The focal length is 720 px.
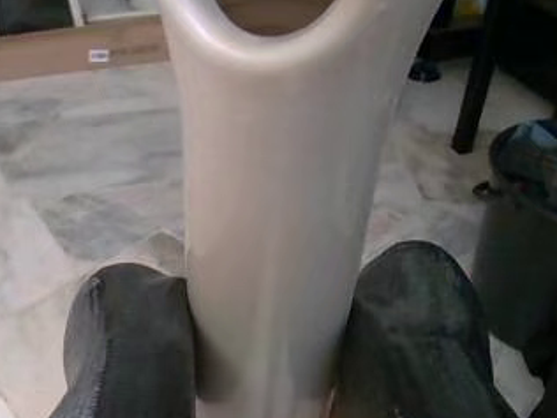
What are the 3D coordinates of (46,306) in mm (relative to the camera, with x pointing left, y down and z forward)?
(383, 159, 1153)

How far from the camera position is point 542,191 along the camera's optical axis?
3.387 feet

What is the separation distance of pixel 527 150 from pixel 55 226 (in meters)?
0.818

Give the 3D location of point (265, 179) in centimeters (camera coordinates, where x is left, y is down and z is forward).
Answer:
(0.1, -0.3, 7.1)

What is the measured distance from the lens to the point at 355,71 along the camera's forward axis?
0.074m

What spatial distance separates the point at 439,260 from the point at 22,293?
45.20 inches

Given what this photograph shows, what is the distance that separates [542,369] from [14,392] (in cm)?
78.0

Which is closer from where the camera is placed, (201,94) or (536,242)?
(201,94)

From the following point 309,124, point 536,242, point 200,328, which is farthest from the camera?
point 536,242

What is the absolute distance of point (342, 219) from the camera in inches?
3.05

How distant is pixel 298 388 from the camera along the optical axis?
0.303 feet

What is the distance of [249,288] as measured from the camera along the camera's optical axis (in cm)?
7.9

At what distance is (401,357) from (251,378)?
0.020m

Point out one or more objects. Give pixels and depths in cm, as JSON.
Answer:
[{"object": "broom handle", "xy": [282, 200], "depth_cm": 7.2}]

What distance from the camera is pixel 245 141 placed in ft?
0.225

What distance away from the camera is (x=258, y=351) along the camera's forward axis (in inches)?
3.37

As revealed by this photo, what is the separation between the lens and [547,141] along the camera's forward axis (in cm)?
112.2

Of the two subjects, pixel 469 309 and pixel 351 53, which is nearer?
pixel 351 53
